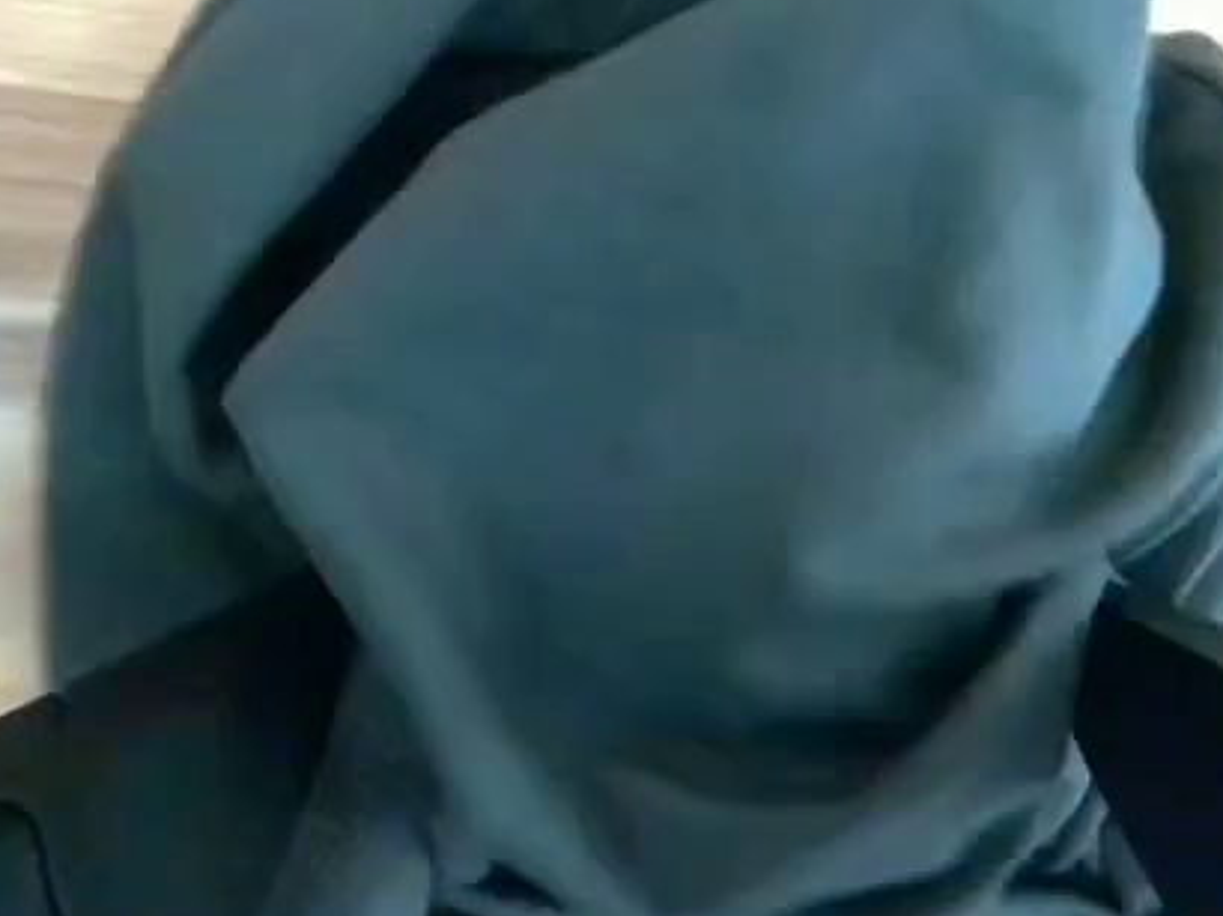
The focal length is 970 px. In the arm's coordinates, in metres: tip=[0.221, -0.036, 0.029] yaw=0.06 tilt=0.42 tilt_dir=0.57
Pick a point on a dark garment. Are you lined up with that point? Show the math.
Dark garment: pixel (747, 472)
Where the gripper would land: (692, 618)
Error right in the image ≈ -0.004 m
Error up in the image ≈ 0.020 m
Image right, in the arm's axes = (cos(yaw), sin(yaw)) = (cos(0.06), sin(0.06)) = (0.998, 0.060)
Image up, in the arm's axes = (-sin(yaw), cos(yaw)) = (-0.060, 0.998)
Move = error right · image right + error up · image up = -0.004 · (0.998, 0.060) + 0.020 · (-0.060, 0.998) = (-0.005, 0.020) m
Target = tip + move = (0.221, -0.036) + (-0.005, 0.020) = (0.216, -0.016) m
Distance to move = √((-0.005)² + 0.020²) = 0.021 m
Lined up (within 0.02 m)? 0.021 ≥ 0.02, so no
